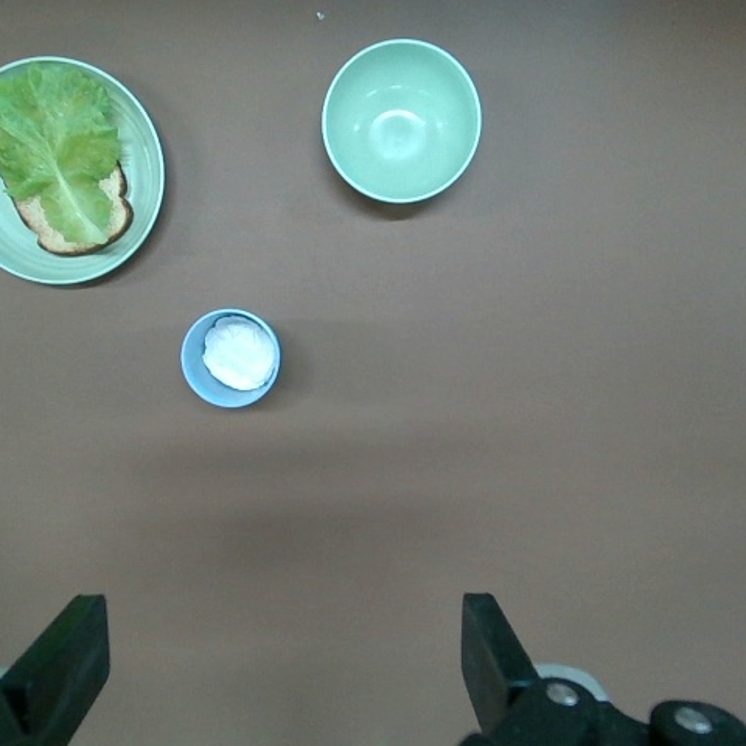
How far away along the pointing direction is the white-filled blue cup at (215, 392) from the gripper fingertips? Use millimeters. 359 mm from the fingertips.
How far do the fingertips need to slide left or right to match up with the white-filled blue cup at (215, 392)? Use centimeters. My estimate is 9 cm to the left.
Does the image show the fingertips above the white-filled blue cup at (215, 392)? No.
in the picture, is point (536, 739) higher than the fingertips No.
